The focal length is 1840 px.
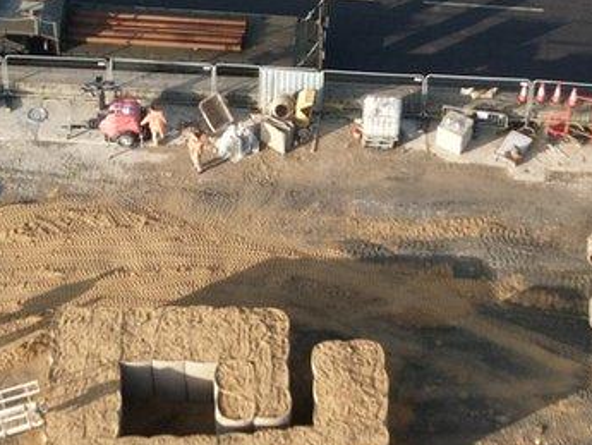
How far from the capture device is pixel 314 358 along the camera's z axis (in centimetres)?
4182

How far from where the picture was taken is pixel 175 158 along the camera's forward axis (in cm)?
4801

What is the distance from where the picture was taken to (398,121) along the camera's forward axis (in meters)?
47.6

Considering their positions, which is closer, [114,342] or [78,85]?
[114,342]

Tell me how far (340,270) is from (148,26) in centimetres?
974

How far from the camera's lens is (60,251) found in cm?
4580

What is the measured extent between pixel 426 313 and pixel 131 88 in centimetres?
1063

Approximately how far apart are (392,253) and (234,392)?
7.05m

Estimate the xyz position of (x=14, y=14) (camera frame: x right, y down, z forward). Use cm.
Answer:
(-771, -568, 4988)

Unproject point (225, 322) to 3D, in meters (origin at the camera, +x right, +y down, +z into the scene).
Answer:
(-1.62, 2.28, 42.18)

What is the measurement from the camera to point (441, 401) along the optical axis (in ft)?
141

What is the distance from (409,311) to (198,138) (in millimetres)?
7624

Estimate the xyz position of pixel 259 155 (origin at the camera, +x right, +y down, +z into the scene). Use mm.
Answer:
(-948, -1758, 48154)

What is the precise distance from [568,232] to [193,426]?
36.7 feet

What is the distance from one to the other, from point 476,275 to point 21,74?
13.5 metres

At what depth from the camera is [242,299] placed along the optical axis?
44843mm

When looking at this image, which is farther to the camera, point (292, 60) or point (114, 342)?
point (292, 60)

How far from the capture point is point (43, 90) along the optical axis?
161 feet

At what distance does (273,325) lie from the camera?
138 ft

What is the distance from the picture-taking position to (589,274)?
45.8m
